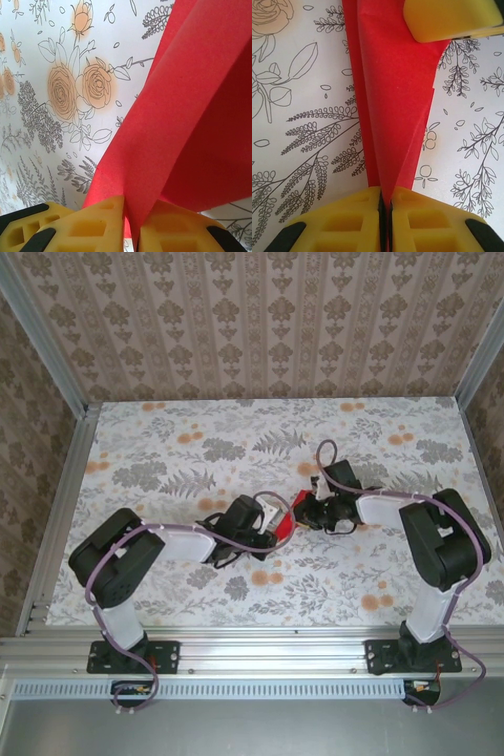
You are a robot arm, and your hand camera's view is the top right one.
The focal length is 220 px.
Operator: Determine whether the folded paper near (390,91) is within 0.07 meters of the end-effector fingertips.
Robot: Yes
